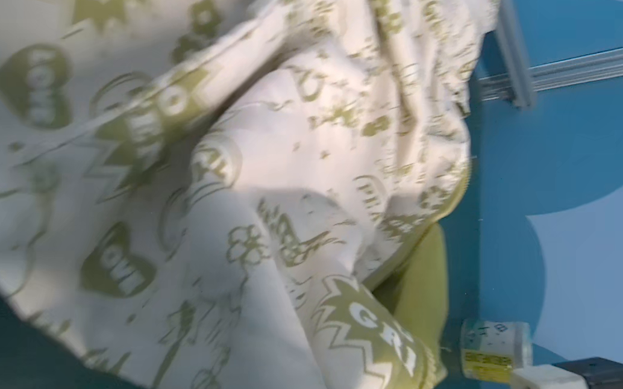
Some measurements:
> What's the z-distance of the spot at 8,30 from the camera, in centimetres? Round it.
The camera is 14 cm from the spot at 8,30.
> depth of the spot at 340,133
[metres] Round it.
Roughly 0.22 m from the viewpoint.
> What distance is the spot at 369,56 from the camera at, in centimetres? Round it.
Roughly 26 cm from the viewpoint.
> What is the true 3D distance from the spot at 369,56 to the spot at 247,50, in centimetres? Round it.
11 cm or so.
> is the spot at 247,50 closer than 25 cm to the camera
Yes.
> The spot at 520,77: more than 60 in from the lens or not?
No.
